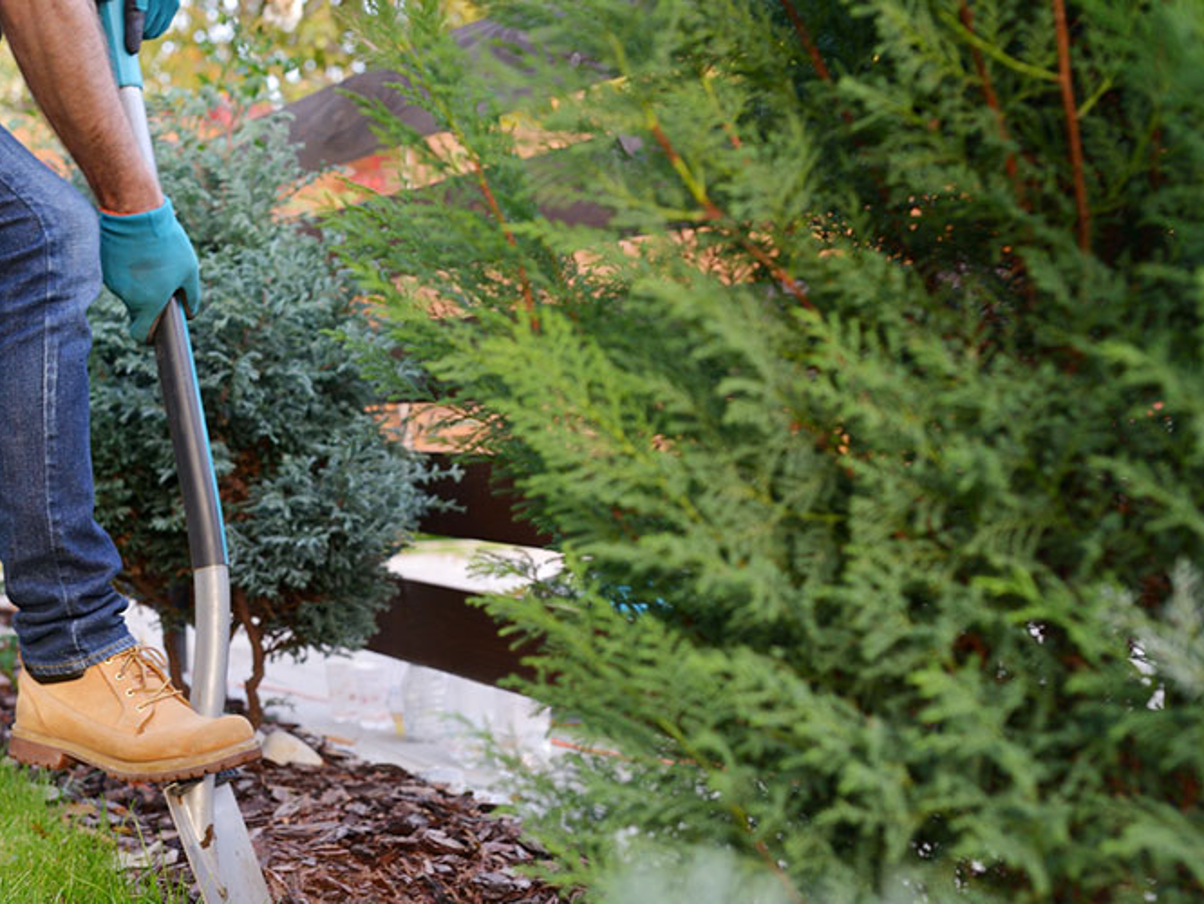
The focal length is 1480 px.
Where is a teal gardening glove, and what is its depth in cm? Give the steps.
Position in the image: (149, 264)
Endpoints: (132, 216), (152, 340)
Size in the image = sqrt((152 - 132)**2 + (340 - 216)**2) = 126 px
Real size ~ 14.6 cm
Distance from the camera = focal length * real size / size in the image = 1480 * 14.6 / 126 = 171.5 cm
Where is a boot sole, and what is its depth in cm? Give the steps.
Position in the image: (123, 767)
Endpoints: (11, 753), (259, 758)
Size in the image = sqrt((259 - 11)**2 + (758 - 753)**2) = 248 px
Real size ~ 26.9 cm
Distance from the camera = focal length * real size / size in the image = 1480 * 26.9 / 248 = 160.5 cm
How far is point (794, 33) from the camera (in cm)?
119.1
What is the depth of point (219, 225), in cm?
262.2
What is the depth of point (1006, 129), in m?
1.068
